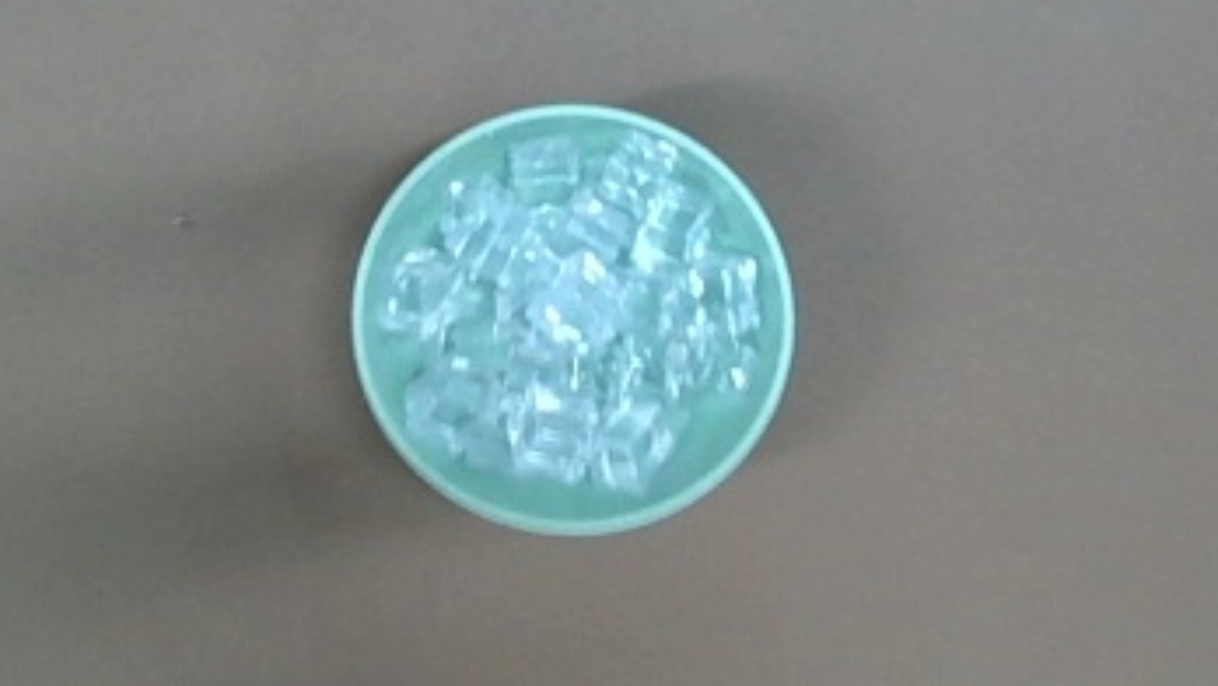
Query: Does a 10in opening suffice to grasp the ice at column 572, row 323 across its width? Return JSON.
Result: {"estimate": true}
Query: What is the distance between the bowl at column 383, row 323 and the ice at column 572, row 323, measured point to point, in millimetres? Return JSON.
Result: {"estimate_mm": 59}
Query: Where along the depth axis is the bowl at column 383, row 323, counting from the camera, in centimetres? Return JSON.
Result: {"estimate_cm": 42.3}
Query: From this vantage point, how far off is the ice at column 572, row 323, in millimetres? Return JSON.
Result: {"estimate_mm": 428}
